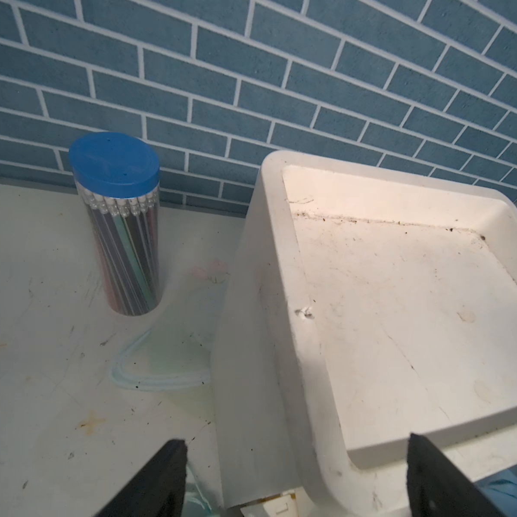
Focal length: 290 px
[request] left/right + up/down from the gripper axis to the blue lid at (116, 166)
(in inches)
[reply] 6.0 in to the left, then 2.2 in up
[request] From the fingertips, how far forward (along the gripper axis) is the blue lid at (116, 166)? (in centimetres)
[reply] 19.6 cm
